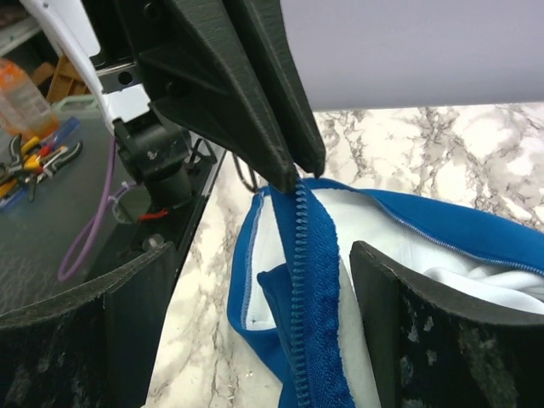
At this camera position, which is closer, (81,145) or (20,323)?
(20,323)

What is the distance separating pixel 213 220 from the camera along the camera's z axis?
1.557ft

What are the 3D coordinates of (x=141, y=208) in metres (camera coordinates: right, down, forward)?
(-0.205, 0.004, 0.512)

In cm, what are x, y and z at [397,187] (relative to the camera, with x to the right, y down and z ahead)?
(17.2, -2.7, 46.7)

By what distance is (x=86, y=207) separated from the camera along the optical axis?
53.2 centimetres

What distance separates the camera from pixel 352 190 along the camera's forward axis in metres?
0.43

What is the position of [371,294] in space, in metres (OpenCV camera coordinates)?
(0.033, 0.030, 0.113)

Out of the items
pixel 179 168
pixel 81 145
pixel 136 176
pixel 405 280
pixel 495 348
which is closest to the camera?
pixel 495 348

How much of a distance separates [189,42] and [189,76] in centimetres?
1.2

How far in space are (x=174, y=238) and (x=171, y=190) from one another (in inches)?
2.68

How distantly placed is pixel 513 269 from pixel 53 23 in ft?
1.78

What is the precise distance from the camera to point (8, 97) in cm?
61.9

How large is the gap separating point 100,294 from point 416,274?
0.09 metres

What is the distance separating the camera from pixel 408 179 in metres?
0.47

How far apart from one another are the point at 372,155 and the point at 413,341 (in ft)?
1.54

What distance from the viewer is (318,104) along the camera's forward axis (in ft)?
2.18

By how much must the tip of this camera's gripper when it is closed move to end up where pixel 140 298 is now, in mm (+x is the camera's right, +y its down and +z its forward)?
(-39, 11, -39)

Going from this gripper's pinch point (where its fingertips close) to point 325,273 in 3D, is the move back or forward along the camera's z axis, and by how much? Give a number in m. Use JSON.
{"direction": "back", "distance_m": 0.035}

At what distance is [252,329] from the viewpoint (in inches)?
13.14

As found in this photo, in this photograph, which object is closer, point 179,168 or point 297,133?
point 297,133

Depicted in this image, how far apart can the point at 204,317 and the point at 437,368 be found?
1.111ft

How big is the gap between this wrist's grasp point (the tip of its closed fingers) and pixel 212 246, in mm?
307

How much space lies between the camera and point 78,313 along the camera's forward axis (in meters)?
0.08

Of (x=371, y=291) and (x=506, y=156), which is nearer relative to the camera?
(x=371, y=291)

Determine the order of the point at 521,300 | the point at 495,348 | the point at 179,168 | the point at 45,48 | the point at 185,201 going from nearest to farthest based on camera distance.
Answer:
the point at 495,348 < the point at 521,300 < the point at 179,168 < the point at 185,201 < the point at 45,48

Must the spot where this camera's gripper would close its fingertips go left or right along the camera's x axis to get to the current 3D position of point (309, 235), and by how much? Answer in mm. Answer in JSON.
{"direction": "right", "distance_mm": 18}

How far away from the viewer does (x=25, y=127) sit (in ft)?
2.17
